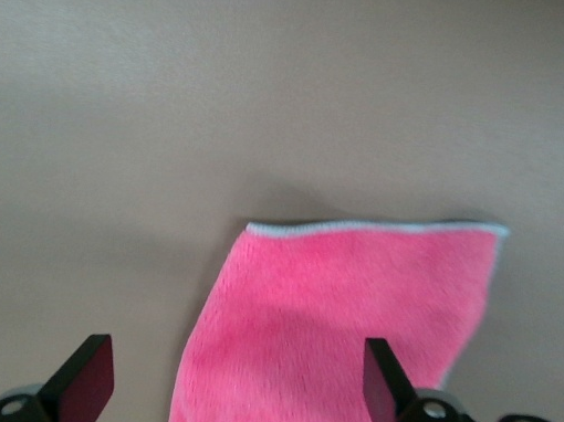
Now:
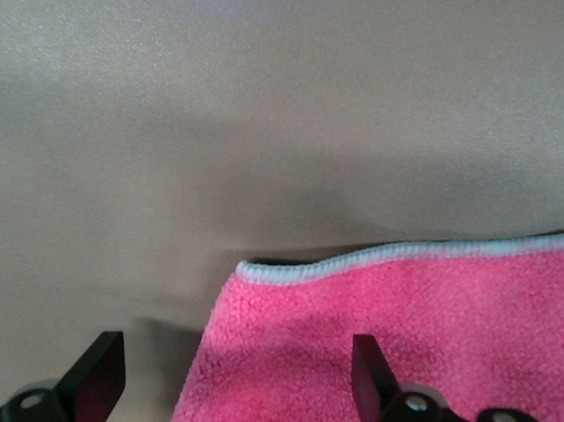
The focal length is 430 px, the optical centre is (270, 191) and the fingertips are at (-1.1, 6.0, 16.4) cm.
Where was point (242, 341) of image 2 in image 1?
[246, 272]
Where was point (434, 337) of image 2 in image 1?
[365, 279]
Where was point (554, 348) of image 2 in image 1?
[437, 290]
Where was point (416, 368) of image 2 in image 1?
[353, 298]
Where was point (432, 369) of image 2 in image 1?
[363, 299]
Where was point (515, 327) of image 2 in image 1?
[416, 277]
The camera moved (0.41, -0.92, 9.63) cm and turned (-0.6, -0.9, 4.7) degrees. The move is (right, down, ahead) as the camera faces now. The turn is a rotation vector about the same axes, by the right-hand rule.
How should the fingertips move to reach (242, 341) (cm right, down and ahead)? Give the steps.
In image 1: (246, 272)
Lens distortion: small
With the camera's turn undone = (246, 272) rotated by (0.6, 0.9, -4.7) degrees = (259, 269)
Parallax in y = 269 - 341 = -72 px
Pixels from centre = 269 - 191 = 78 px
Depth = (focal length · move down - pixels from centre · move ahead) / parallax = (430 · (-0.92) - 78 · 9.63) / (-72) = (-395.6 - 751.14) / (-72) = -1146.74 / (-72) = 15.9 cm
Right of the camera = (x - centre x) · depth / focal length = (242 - 270) · 15.9 / 430 = -1.0 cm
Down from the camera = (y - centre y) · depth / focal length = (341 - 191) · 15.9 / 430 = 5.5 cm
Offset = (right, down, depth) - fingertips = (-1.0, 5.5, 15.9) - (-1.1, 6.0, 16.4) = (0.1, -0.5, -0.5) cm
Is that point where the fingertips would close? yes
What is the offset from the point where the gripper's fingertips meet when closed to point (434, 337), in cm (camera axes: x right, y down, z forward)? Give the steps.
In image 1: (365, 279)
Lens distortion: small
With the camera's turn undone = (365, 279) rotated by (0.6, 0.9, -4.7) degrees = (379, 266)
Parallax in y = 266 - 337 = -71 px
Pixels from centre = 266 - 191 = 75 px
Depth = (focal length · move down - pixels from centre · move ahead) / parallax = (430 · (-0.92) - 75 · 9.63) / (-71) = (-395.6 - 722.25) / (-71) = -1117.85 / (-71) = 15.7 cm
Right of the camera = (x - centre x) · depth / focal length = (434 - 270) · 15.7 / 430 = 6.0 cm
Down from the camera = (y - centre y) · depth / focal length = (337 - 191) · 15.7 / 430 = 5.3 cm
Offset = (right, down, depth) - fingertips = (6.0, 5.3, 15.7) - (-1.1, 6.0, 16.4) = (7.1, -0.7, -0.7) cm
Is that point where the fingertips would close? no
